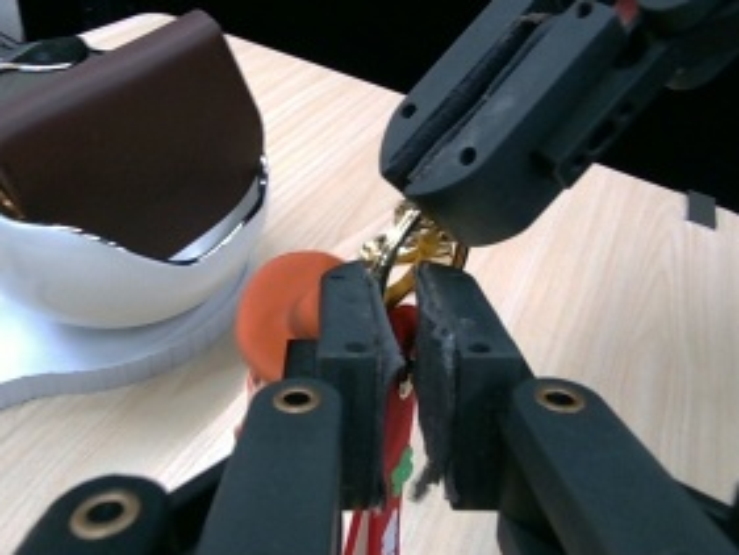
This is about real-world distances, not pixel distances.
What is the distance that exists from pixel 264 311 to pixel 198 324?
0.587ft

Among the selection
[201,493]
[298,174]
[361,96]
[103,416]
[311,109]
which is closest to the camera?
[201,493]

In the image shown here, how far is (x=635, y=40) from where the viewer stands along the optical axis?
8.9 centimetres

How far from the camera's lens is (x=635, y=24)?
88mm

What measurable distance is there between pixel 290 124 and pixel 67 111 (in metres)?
0.271

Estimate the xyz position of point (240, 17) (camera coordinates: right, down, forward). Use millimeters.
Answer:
(-277, -558, 1201)

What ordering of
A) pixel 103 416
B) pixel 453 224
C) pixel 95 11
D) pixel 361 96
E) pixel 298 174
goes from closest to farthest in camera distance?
pixel 453 224 < pixel 103 416 < pixel 298 174 < pixel 361 96 < pixel 95 11

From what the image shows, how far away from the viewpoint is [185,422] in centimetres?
24.8

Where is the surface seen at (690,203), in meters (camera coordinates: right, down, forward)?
(0.247, -0.057, 0.447)

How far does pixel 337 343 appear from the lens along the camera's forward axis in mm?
78

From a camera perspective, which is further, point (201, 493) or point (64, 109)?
point (64, 109)

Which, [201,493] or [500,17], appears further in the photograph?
[500,17]

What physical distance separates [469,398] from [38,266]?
182 millimetres

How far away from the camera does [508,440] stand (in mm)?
73

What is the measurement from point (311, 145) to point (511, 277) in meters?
0.185

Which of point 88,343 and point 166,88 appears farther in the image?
point 88,343

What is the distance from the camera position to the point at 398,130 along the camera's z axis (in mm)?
101

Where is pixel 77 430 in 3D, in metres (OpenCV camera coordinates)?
(-0.123, 0.064, 0.236)

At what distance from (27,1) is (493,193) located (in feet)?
4.967

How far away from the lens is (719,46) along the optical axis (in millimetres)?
86

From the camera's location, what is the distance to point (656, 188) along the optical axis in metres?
0.458

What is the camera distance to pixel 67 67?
0.734 ft
